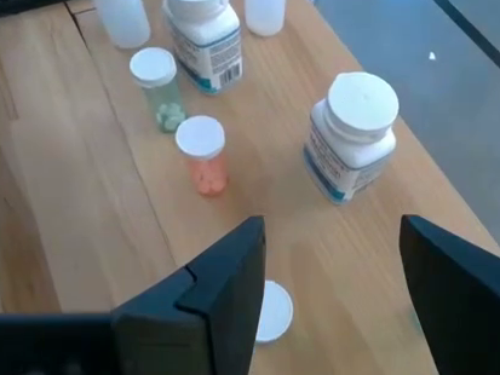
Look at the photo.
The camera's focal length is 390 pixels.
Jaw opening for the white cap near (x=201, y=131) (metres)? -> 0.026 metres wide.
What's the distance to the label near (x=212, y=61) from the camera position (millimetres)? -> Somewhere near 273 millimetres.
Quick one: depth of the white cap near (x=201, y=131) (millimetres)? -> Close to 218 millimetres.
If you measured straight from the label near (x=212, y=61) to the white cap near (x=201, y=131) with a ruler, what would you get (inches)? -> 3.0 inches
